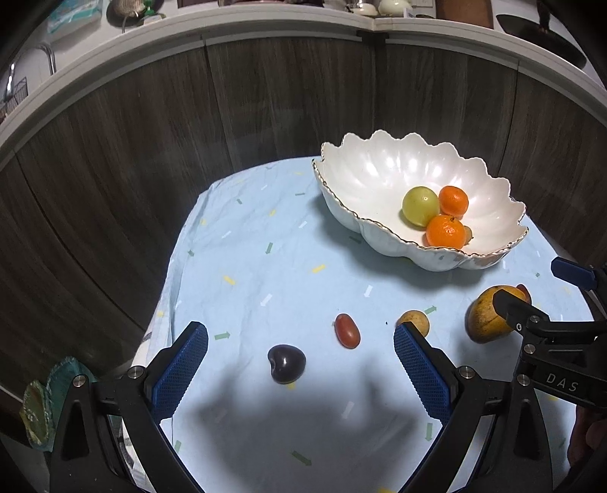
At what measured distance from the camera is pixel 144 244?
1.359 ft

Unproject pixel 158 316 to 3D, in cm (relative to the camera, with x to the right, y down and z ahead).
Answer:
(-14.8, 6.2, 20.5)

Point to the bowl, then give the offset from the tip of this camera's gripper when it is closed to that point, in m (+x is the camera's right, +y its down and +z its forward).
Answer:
(387,243), offset (0.073, -0.046, 0.055)

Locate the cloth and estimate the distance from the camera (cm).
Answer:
(258,273), 23.9 cm

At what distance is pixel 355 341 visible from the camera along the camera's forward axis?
0.174 meters

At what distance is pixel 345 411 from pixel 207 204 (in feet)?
1.074

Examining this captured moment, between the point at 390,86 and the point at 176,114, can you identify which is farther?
the point at 390,86

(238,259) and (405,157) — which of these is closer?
(238,259)

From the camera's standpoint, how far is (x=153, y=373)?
0.063 metres

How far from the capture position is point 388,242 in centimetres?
18.3

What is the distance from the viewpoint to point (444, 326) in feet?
0.587

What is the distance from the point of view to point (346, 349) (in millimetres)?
178

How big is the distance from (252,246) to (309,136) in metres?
0.377

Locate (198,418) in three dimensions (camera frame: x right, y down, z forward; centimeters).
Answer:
(-8.1, 12.8, 14.0)

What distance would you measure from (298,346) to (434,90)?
0.600 meters

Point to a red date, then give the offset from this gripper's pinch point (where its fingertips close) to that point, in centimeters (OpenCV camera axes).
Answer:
(347,330), offset (3.8, 2.4, 4.7)

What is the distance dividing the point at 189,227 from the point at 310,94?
39.9 cm

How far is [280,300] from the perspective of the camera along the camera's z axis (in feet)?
0.704

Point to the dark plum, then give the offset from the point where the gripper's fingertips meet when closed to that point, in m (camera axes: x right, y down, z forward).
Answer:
(286, 363), offset (-0.010, 0.041, 0.025)

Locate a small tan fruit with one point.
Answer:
(417, 320)

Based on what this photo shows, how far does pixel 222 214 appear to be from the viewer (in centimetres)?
31.2
